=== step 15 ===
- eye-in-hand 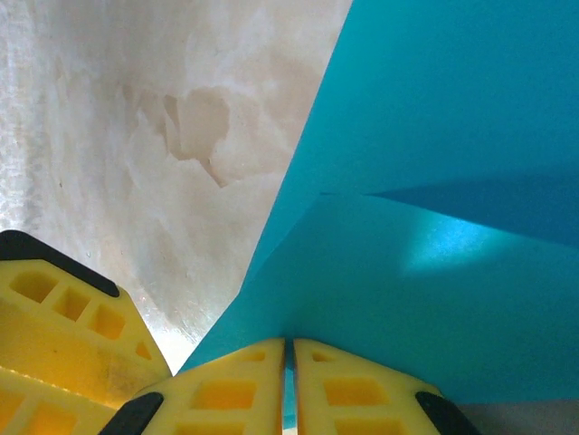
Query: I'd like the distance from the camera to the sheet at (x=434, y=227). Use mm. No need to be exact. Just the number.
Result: 65
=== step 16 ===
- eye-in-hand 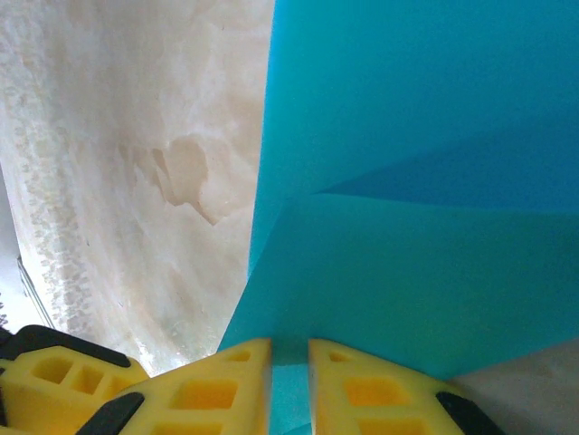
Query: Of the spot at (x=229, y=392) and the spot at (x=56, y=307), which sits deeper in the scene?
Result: spot at (x=56, y=307)
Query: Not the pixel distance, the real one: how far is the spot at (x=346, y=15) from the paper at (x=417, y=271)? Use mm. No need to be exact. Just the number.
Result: 49
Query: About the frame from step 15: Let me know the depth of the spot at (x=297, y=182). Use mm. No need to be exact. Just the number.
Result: 90
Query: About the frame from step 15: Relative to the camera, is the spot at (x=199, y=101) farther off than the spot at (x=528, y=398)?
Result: yes
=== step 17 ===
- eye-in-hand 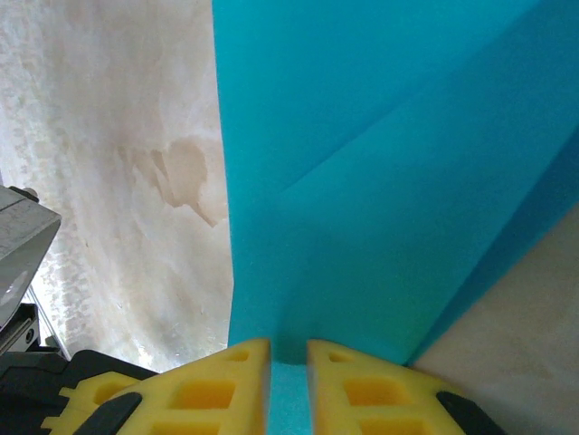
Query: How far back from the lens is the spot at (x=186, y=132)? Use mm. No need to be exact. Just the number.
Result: 119
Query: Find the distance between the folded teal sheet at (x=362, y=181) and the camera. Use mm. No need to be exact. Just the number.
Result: 69
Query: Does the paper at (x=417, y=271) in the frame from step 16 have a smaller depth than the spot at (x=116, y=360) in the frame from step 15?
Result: yes
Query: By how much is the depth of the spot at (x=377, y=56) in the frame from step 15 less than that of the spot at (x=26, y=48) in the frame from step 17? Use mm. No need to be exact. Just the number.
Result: 178
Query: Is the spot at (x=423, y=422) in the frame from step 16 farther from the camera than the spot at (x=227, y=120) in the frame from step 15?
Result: no
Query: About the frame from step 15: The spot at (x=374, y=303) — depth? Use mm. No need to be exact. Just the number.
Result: 74
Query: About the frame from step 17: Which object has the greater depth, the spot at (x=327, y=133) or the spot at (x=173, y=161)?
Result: spot at (x=173, y=161)
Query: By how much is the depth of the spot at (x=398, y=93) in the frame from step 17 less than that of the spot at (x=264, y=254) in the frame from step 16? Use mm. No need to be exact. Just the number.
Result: 27
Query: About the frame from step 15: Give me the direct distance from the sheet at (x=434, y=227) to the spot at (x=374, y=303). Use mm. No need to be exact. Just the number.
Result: 20
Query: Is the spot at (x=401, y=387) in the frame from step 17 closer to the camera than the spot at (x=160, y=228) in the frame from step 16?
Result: yes
